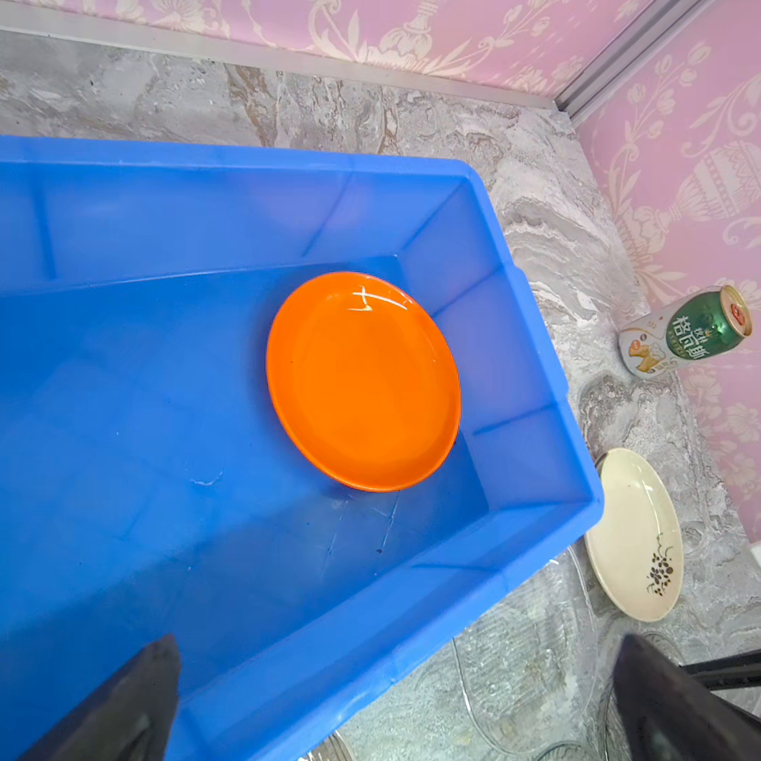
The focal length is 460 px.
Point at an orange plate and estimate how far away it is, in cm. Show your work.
Pixel: (363, 378)
Opposite edges: (304, 283), (422, 480)
Span in the image = √((422 − 304)² + (480 − 283)²) = 230 px
Physical span ≈ 14.8 cm
Distance from the camera = focal length × physical span / span in the image = 460 × 14.8 / 230 = 29.6 cm
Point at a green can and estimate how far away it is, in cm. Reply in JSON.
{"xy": [702, 327], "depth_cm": 46.0}
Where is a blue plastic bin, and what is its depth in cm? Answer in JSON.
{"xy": [37, 488], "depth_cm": 22.0}
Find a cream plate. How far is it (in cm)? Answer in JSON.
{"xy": [634, 541], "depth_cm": 46.2}
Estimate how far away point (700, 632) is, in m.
0.49
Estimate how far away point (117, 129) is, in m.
0.29
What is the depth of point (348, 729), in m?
0.27
